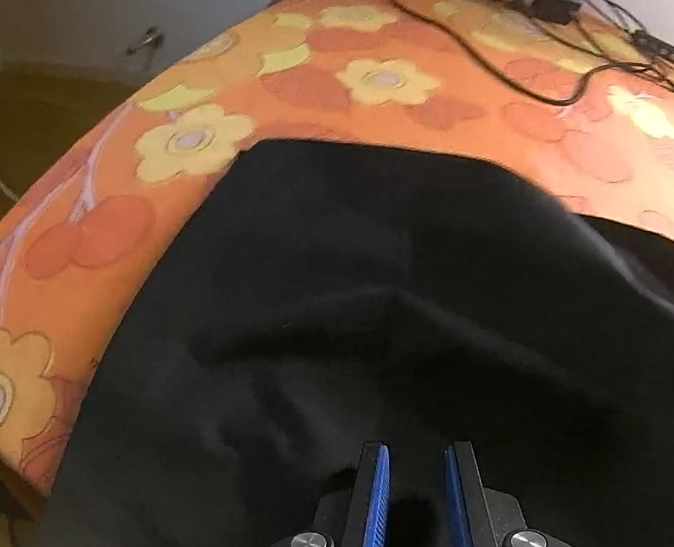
How far apart are the point at x=312, y=132 and the point at x=476, y=255 in real space, point to point? In cm, please. Format: JSON
Answer: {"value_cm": 11.4}
How far apart are the point at x=571, y=307 and the point at x=194, y=66 in real space, point to point? In cm, please. Format: JSON
Answer: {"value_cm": 27.8}
How far apart are the point at x=44, y=260 and the point at x=646, y=497 in real space, point to point? In cm, please. Format: JSON
Answer: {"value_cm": 26.4}
Give me the depth of the point at x=646, y=497. In cm, please. Format: JSON
Answer: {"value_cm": 11.5}
Check whether the distance from the camera to the point at x=476, y=255 exceeds 40 centimetres. Format: JSON
Answer: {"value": false}
Which is nearer to the camera, would you say: the point at x=44, y=260 or the point at x=528, y=442? Format: JSON
Answer: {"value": "point at x=528, y=442"}
